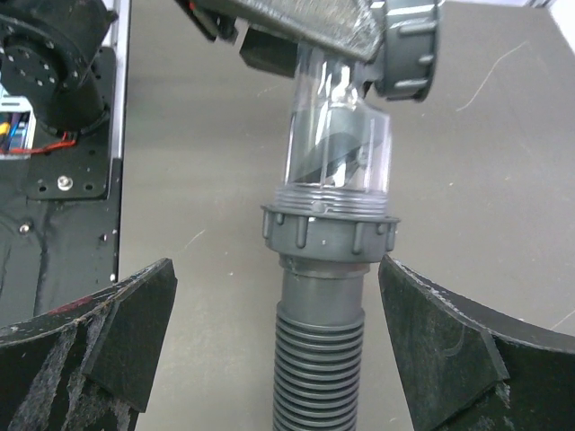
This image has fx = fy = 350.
The gripper is, relative to the dark-grey ribbed hose located at x=320, y=313 in this image, on the left.
The gripper backs away from the dark ribbed hose located at x=318, y=358 by moving to the left.
